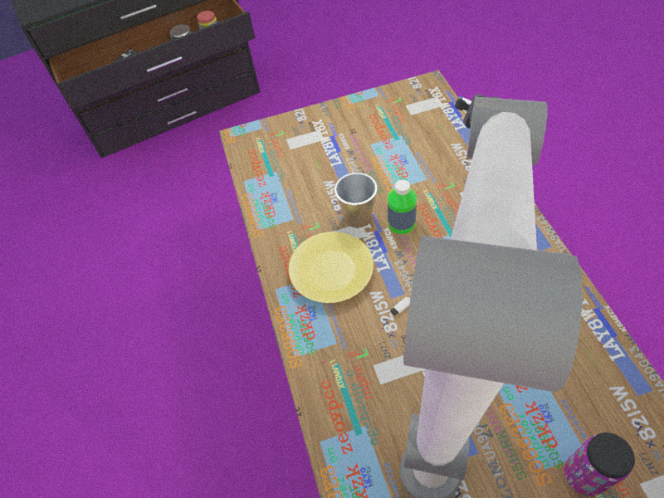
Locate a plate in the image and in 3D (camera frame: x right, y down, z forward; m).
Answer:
[330,267], at (-0.003, 0.040, 1.157)

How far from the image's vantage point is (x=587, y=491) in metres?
0.84

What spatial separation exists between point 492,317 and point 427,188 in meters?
1.02

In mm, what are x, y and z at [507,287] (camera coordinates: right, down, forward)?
(88, 19, 269)

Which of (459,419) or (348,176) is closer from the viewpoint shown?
(459,419)

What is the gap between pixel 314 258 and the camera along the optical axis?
1.17m

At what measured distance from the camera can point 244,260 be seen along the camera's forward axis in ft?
6.51

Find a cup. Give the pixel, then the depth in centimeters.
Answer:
(356,193), 122.1 centimeters

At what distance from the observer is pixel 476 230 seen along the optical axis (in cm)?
33.8

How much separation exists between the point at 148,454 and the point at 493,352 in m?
1.58

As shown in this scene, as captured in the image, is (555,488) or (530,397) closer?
(555,488)

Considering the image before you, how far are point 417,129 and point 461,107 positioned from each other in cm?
57.4

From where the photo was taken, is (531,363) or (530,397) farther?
(530,397)

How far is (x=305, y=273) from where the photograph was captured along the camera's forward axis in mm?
1151

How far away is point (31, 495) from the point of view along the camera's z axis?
61.51 inches

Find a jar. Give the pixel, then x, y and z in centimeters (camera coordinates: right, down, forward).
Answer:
[599, 464], at (38.3, 30.9, 76.6)

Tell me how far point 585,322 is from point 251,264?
122.5cm

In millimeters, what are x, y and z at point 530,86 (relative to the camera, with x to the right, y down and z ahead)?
(891, -727, 2396)

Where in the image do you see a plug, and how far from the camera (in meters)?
[401, 306], 1.079 meters

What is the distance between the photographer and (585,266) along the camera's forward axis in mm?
1837

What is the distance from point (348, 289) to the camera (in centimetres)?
111.5
